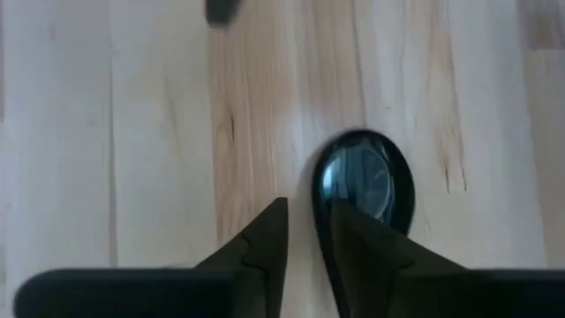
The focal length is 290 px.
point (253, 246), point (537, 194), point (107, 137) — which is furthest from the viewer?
point (537, 194)

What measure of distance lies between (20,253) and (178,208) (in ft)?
0.220

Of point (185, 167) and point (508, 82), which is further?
point (508, 82)

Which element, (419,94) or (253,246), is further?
(419,94)

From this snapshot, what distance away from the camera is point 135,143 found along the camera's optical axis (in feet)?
0.420

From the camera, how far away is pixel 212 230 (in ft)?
0.430

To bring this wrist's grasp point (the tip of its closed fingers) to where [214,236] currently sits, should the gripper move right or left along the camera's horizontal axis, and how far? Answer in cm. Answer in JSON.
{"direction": "left", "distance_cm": 4.1}

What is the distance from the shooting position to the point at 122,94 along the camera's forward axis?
128 mm

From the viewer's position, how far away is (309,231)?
0.129 metres

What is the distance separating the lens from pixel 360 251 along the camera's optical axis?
0.075 metres

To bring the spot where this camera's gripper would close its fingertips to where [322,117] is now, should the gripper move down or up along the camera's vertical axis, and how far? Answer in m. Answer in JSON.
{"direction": "up", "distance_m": 0.039}

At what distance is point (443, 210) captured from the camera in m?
0.139

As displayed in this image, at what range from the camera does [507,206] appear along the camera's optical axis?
146mm

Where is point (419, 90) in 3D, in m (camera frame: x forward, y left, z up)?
(0.145, -0.070, 0.036)

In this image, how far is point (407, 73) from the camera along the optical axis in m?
0.146

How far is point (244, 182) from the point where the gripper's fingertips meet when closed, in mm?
37

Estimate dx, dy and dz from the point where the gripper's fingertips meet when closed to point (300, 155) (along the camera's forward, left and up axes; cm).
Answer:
(2.3, 0.2, 2.1)

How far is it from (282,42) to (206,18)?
38 mm

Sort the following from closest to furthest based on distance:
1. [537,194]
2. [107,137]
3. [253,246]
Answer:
[253,246] < [107,137] < [537,194]

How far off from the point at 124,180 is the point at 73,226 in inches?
1.13

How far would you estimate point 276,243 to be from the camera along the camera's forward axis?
0.234ft

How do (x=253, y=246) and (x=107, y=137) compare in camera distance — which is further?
(x=107, y=137)

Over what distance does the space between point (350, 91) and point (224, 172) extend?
7.3cm

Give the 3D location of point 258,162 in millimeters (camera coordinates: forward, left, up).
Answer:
(131, 11, -1)

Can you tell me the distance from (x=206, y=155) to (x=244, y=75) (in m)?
0.041

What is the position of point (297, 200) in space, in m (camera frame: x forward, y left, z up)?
(0.130, -0.007, -0.018)

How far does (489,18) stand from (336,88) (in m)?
0.098
